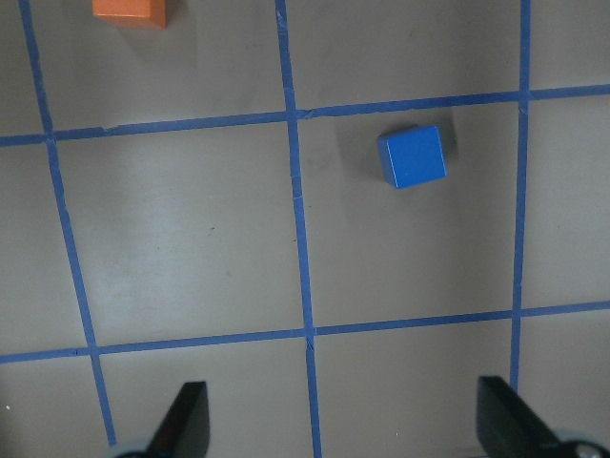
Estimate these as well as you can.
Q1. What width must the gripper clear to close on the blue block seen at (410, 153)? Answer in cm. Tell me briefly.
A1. The blue block seen at (410, 153) has a width of 5.7 centimetres.

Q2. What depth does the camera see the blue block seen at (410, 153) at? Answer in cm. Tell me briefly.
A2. The blue block seen at (410, 153) sits 40.9 centimetres from the camera.

